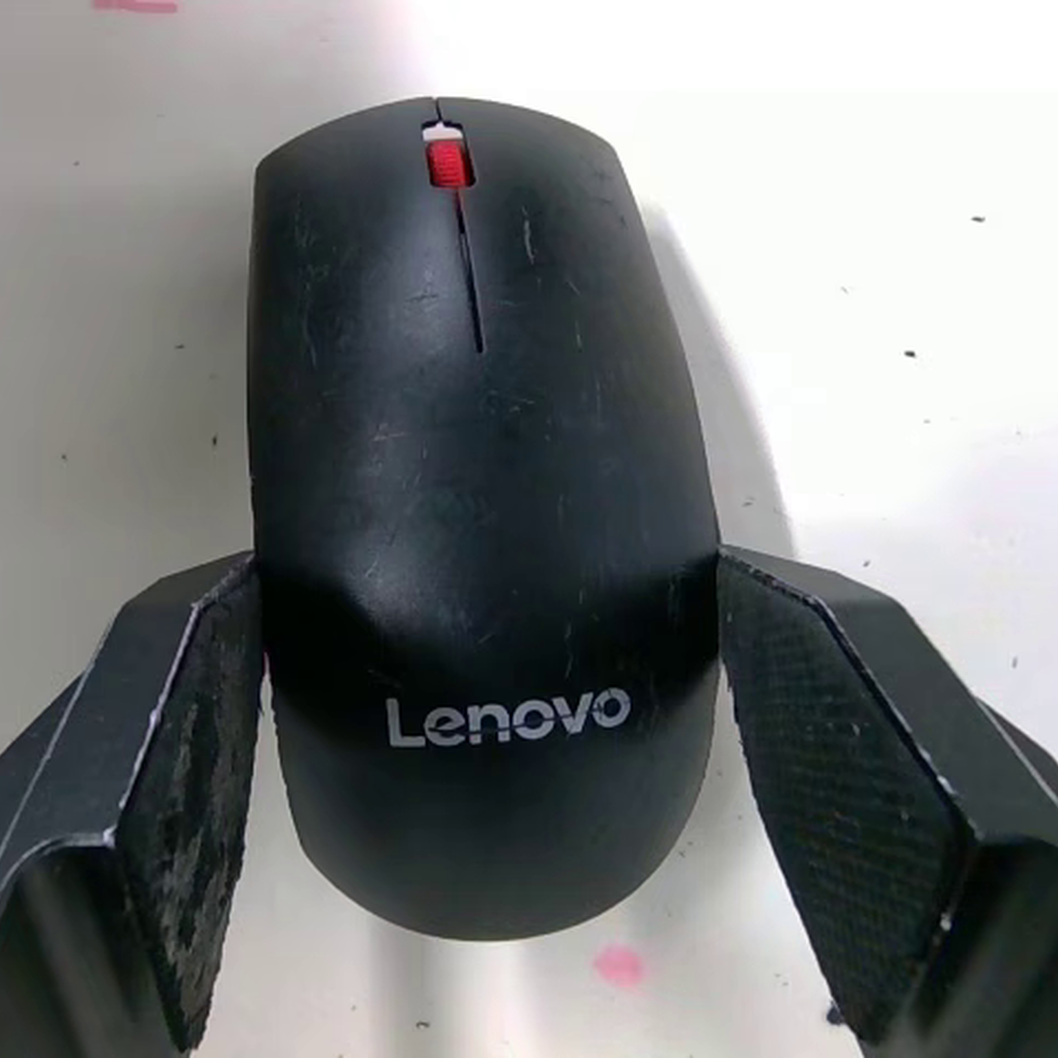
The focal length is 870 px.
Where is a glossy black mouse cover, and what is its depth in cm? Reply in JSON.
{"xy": [483, 494], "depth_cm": 9.0}
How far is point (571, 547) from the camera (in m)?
0.09
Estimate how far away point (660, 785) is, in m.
0.09
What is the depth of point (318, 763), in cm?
9.1
